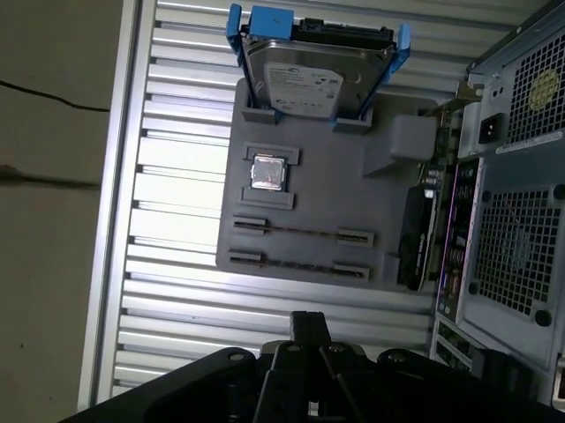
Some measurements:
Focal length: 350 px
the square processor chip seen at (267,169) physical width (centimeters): 3.5
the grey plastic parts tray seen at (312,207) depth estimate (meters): 0.369
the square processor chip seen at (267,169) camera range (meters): 0.358
